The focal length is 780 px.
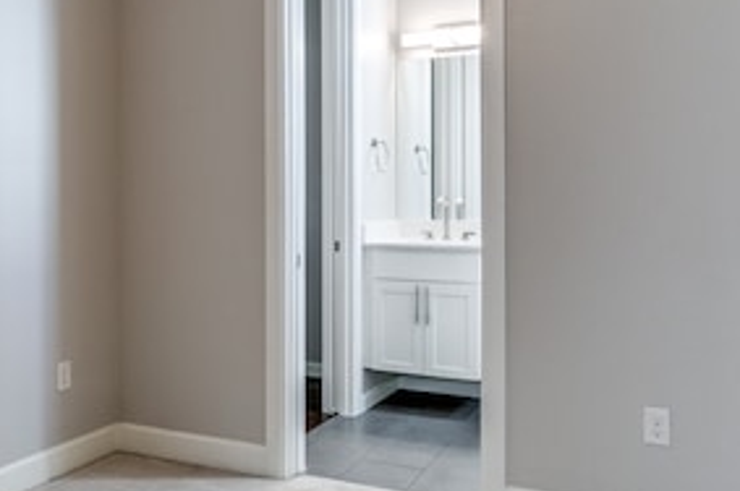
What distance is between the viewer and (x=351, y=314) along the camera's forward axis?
4.06 m

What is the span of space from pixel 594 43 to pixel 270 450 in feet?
6.42

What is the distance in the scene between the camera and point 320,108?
165 inches

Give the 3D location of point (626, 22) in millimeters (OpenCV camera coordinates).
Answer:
(804, -717, 2517)

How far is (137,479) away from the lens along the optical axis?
10.2ft

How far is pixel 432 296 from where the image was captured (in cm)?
418

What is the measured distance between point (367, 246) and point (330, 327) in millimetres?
486

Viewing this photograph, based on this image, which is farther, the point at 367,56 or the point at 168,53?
the point at 367,56

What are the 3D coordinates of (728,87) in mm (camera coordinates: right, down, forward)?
(1065, -484, 2424)

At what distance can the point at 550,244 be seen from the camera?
2660mm

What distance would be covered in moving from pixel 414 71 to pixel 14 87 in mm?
2428

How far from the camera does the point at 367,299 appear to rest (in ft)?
14.1

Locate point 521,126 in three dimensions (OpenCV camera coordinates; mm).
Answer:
(500, -408, 2660)

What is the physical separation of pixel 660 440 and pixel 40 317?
7.44 ft

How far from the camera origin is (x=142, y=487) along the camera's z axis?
119 inches

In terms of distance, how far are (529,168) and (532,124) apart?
0.15 metres

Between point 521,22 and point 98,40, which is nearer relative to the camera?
point 521,22

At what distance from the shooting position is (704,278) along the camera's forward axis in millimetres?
2491

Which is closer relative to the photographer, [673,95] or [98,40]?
[673,95]

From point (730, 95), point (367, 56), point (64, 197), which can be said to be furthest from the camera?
point (367, 56)

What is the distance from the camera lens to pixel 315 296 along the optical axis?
15.4ft

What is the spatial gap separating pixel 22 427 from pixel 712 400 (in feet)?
7.94

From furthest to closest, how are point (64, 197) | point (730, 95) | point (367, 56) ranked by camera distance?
point (367, 56)
point (64, 197)
point (730, 95)
